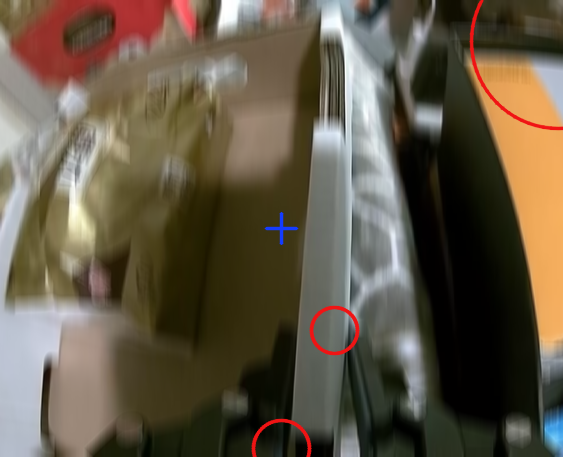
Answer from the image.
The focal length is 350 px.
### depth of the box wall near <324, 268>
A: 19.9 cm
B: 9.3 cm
B

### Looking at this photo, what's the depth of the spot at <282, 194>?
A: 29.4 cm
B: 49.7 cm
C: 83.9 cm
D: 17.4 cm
D

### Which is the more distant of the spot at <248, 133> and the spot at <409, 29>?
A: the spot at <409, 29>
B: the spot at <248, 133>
A

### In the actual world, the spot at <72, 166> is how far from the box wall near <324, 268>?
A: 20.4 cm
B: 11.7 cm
B

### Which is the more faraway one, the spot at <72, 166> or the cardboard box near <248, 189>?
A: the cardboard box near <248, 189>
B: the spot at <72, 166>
A

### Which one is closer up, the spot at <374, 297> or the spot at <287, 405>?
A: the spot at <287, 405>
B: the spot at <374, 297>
A

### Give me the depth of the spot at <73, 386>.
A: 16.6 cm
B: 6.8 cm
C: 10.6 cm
A

